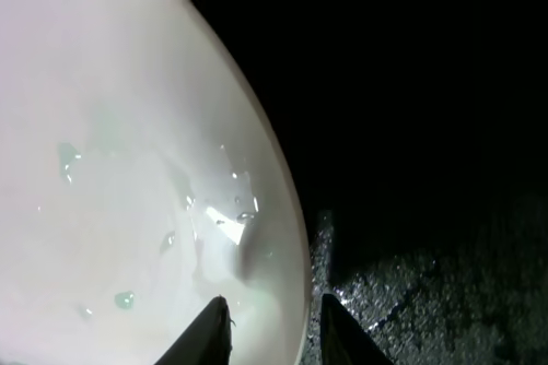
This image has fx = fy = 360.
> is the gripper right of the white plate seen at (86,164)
yes
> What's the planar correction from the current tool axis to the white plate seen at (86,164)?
It's 2.1 inches to the left and 1.4 inches up.
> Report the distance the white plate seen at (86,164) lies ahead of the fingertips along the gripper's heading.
About 1.1 inches along the axis.
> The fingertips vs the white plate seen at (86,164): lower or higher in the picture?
In the picture, the fingertips appear lower than the white plate seen at (86,164).
